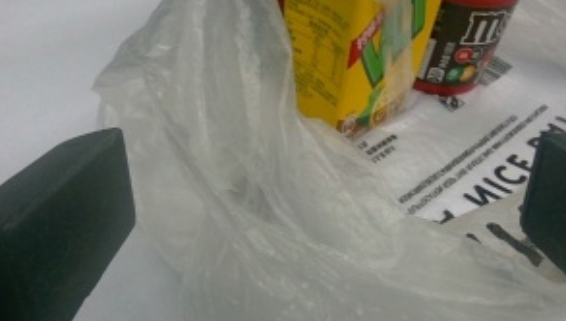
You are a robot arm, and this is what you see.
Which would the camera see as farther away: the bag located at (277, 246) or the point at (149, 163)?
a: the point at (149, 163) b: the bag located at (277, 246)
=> a
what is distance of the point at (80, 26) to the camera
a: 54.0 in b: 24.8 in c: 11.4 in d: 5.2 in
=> c
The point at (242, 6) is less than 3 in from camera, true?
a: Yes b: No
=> b
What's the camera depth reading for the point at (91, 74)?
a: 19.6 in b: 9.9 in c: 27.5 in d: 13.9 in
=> b
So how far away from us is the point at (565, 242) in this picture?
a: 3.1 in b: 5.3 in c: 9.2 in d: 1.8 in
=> a
